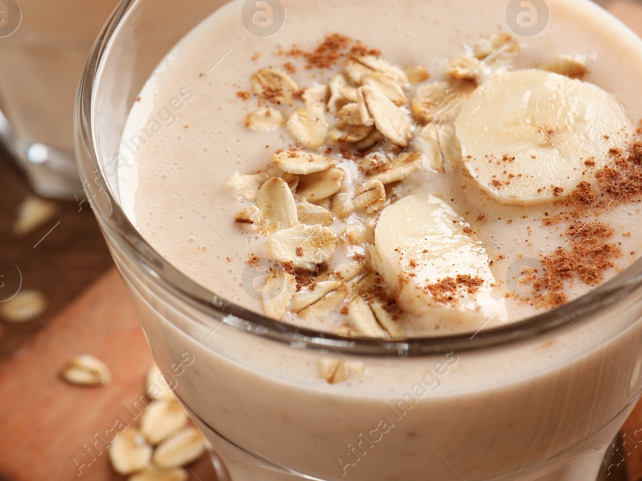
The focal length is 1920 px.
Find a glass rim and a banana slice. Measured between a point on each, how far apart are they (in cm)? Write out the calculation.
Glass rim: pixel (455, 340), depth ~ 23.7 cm
Banana slice: pixel (538, 133), depth ~ 27.5 cm
Offset across the image ~ 2.9 cm
Depth offset = 27.5 - 23.7 = 3.8 cm
Straight-line distance = sqrt(offset across the image**2 + depth offset**2) = sqrt(2.9**2 + 3.8**2) = 4.8 cm
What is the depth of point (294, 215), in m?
0.266
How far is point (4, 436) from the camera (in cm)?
33.2
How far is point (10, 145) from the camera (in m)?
0.411
